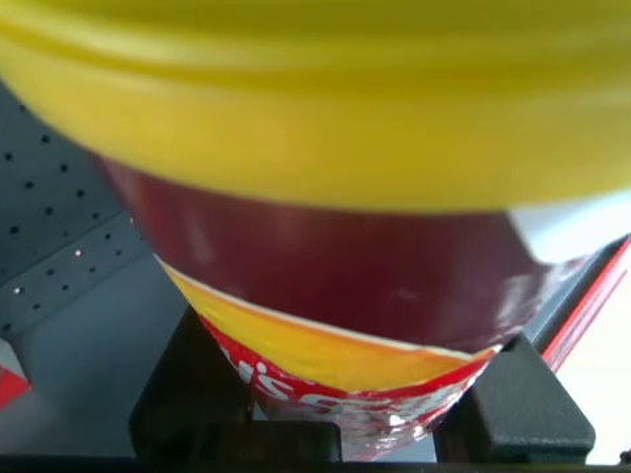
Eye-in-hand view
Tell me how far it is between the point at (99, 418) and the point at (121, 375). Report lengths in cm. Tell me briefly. Roughly 3.3 cm.
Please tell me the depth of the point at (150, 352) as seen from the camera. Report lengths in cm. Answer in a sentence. The camera is 32.6 cm from the point at (150, 352).
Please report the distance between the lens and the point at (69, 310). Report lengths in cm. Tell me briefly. Somewhere near 34.1 cm.
